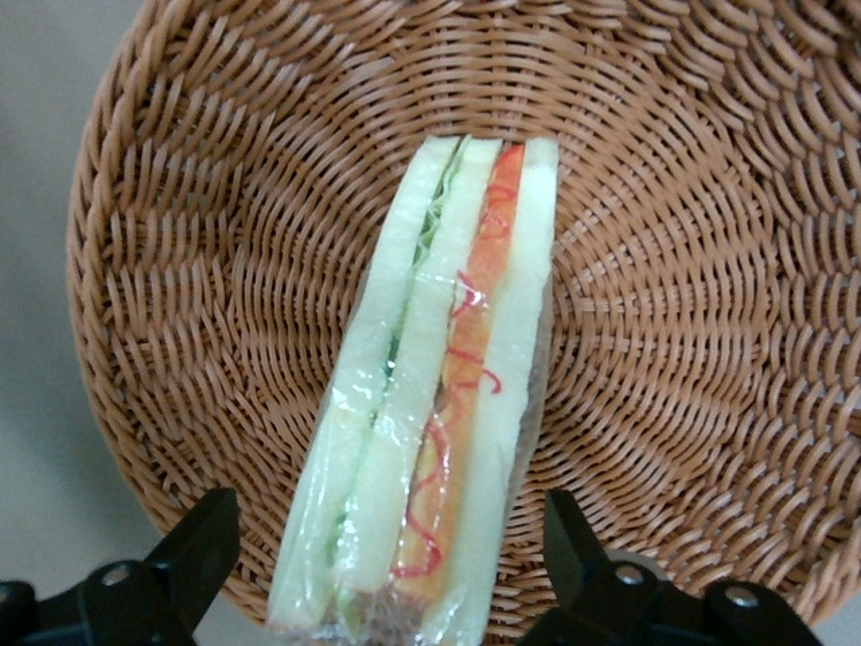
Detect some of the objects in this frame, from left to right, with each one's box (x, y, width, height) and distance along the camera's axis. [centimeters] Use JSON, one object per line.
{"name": "brown wicker basket", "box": [69, 0, 792, 643], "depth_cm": 20.5}
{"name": "wrapped sandwich", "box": [268, 137, 290, 509], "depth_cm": 12.5}

